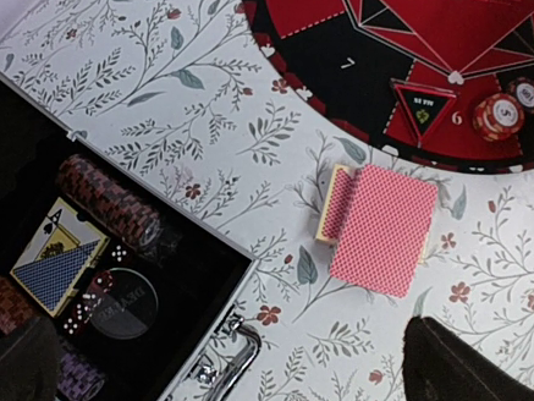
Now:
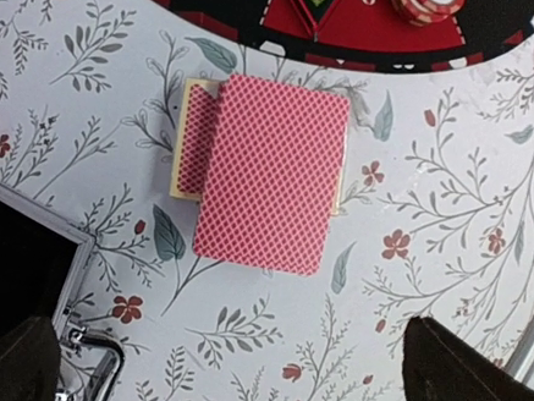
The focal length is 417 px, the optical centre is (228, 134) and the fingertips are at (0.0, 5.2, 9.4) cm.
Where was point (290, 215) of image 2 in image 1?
[393, 260]
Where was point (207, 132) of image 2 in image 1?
[345, 200]
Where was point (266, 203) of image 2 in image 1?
[378, 248]
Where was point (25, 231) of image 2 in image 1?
[210, 250]
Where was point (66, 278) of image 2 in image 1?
[239, 280]
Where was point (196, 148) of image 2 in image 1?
[337, 209]
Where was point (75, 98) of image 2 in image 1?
[253, 167]
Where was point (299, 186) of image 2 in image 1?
[401, 240]
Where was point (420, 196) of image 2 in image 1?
[480, 260]
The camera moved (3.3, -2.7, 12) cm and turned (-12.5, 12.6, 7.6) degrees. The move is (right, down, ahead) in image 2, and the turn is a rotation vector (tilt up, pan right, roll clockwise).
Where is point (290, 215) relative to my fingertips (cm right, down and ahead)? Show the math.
Same point in image 1: (393, 260)
Lens distortion: too large to triangulate
Estimated depth ≈ 19.8 cm
Right of the camera = (x - centre x) × depth / focal length = (290 - 228) × 19.8 / 417 = 2.9 cm
Down from the camera = (y - centre y) × depth / focal length = (215 - 134) × 19.8 / 417 = 3.8 cm
Offset = (right, down, depth) - fingertips = (2.9, 3.8, 19.8) - (0.0, 5.2, 9.4) = (2.9, -1.4, 10.4) cm
Would closing now pinch that exact spot? no
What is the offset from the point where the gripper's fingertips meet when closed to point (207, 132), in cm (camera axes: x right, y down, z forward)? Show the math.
Same point in image 1: (345, 200)
Lens distortion: too large to triangulate
Estimated depth ≈ 21.8 cm
Right of the camera = (x - centre x) × depth / focal length = (207 - 228) × 21.8 / 417 = -1.1 cm
Down from the camera = (y - centre y) × depth / focal length = (132 - 134) × 21.8 / 417 = -0.1 cm
Offset = (right, down, depth) - fingertips = (-1.1, -0.1, 21.8) - (0.0, 5.2, 9.4) = (-1.1, -5.3, 12.4) cm
Would closing now pinch that exact spot? no
